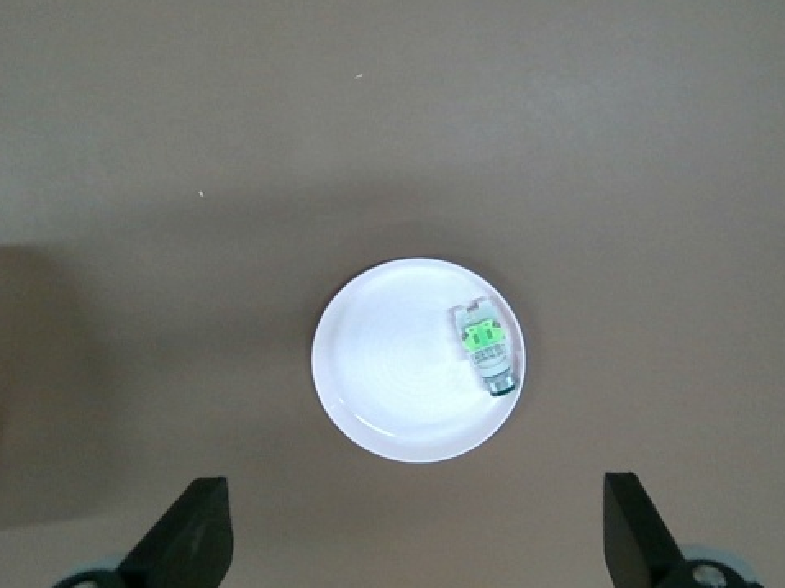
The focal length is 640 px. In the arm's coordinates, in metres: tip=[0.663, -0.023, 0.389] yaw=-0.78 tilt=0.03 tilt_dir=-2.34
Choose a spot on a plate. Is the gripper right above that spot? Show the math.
Plate: pixel (399, 385)
Where the gripper would land: (441, 262)
Error right in the picture ~ -0.040 m
Error up in the picture ~ -0.113 m
Picture right, in the arm's axes = (cos(yaw), sin(yaw)) = (cos(-0.78), sin(-0.78)) = (0.711, -0.703)
Picture up, in the arm's axes = (-sin(yaw), cos(yaw)) = (0.703, 0.711)
Move = error right * picture right + error up * picture up = -0.040 * (0.711, -0.703) + (-0.113) * (0.703, 0.711) = (-0.108, -0.052) m
New position = tip + move = (0.663, -0.023) + (-0.108, -0.052) = (0.555, -0.075) m
Length of the move = sqrt((-0.108)**2 + (-0.052)**2) = 0.120 m
Lined up (within 0.02 m)? 0.120 >= 0.02, so no
